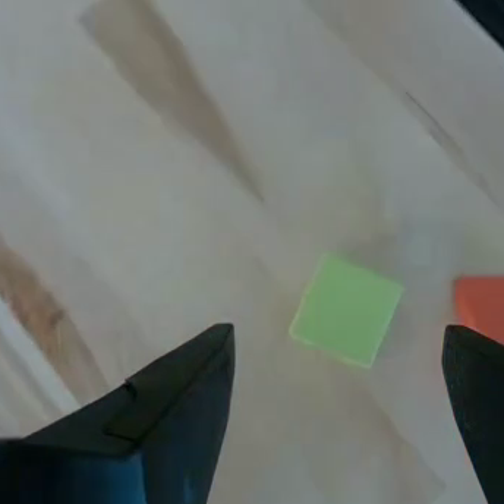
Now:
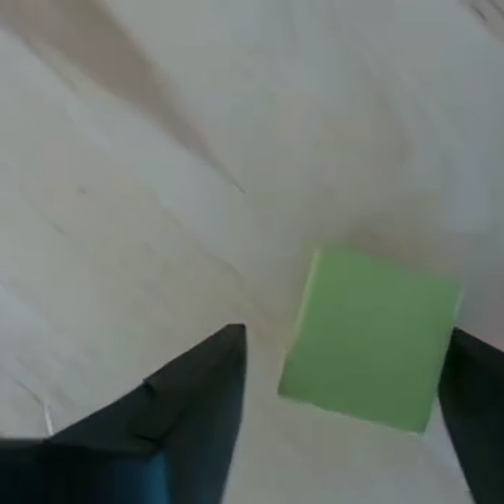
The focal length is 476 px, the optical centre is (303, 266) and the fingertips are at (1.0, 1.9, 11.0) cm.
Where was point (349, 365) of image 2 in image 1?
[333, 323]
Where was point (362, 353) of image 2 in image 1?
[341, 318]
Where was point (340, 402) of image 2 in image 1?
[325, 343]
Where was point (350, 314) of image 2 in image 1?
[337, 295]
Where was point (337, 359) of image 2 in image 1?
[326, 319]
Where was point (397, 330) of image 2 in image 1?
[363, 307]
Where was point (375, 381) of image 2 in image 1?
[347, 334]
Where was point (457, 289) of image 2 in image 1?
[399, 288]
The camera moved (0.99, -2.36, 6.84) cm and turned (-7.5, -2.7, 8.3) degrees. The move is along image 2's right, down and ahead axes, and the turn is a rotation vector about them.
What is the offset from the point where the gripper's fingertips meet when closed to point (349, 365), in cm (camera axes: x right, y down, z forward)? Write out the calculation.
Match in image 1: (333, 323)
Lens distortion: small
Without the rotation = (333, 323) rotated by (7.5, 2.7, -8.3) degrees = (359, 254)
Disparity in y = 254 - 365 = -111 px
Pixels from centre = 254 - 266 = -12 px
Depth = (focal length * move down - pixels from centre * move ahead) / disparity = (476 * (-2.36) - (-12) * 6.84) / (-111) = (-1123.36 - (-82.08)) / (-111) = -1041.28 / (-111) = 9.4 cm
Right of the camera = (x - centre x) * depth / focal length = (349 - 303) * 9.4 / 476 = 0.9 cm
Down from the camera = (y - centre y) * depth / focal length = (365 - 266) * 9.4 / 476 = 2.0 cm
Offset = (right, down, depth) - fingertips = (0.9, 2.0, 9.4) - (1.0, 1.9, 11.0) = (-0.1, 0.1, -1.6) cm
Would the fingertips close on that exact spot? yes
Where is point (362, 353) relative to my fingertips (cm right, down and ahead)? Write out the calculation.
Match in image 1: (341, 318)
Lens distortion: small
Without the rotation = (341, 318) rotated by (7.5, 2.7, -8.3) degrees = (366, 248)
Disparity in y = 248 - 353 = -105 px
Pixels from centre = 248 - 266 = -18 px
Depth = (focal length * move down - pixels from centre * move ahead) / disparity = (476 * (-2.36) - (-18) * 6.84) / (-105) = (-1123.36 - (-123.12)) / (-105) = -1000.24 / (-105) = 9.5 cm
Right of the camera = (x - centre x) * depth / focal length = (362 - 303) * 9.5 / 476 = 1.2 cm
Down from the camera = (y - centre y) * depth / focal length = (353 - 266) * 9.5 / 476 = 1.7 cm
Offset = (right, down, depth) - fingertips = (1.2, 1.7, 9.5) - (1.0, 1.9, 11.0) = (0.2, -0.2, -1.5) cm
Would the fingertips close on that exact spot? yes
